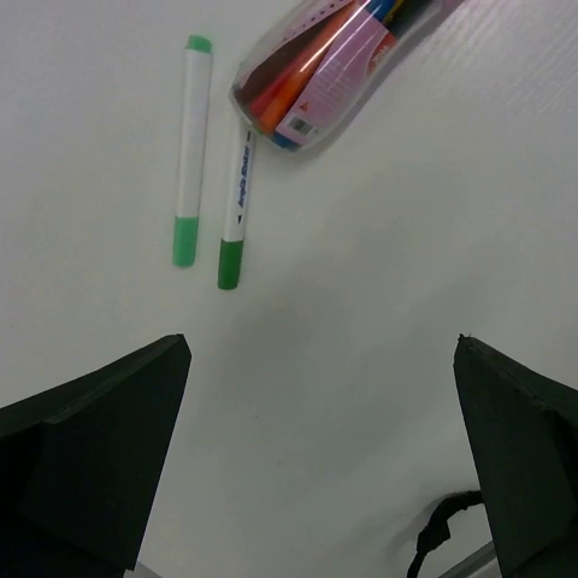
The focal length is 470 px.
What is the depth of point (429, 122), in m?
0.23
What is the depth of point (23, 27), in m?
0.25
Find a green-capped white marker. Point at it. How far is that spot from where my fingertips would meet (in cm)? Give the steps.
Where the fingertips would meet: pixel (316, 348), depth ~ 14.9 cm
Green-capped white marker: pixel (198, 54), depth ~ 23.8 cm
Ahead = object depth - fingertip depth = 23.8 - 14.9 = 8.9 cm
Right of the fingertips ~ -6.5 cm
Down from the fingertips ~ -13.8 cm
Distance = sqrt(ahead**2 + right**2 + down**2) = sqrt(8.9**2 + (-6.5)**2 + (-13.8)**2) = 17.7 cm
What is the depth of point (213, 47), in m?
0.24
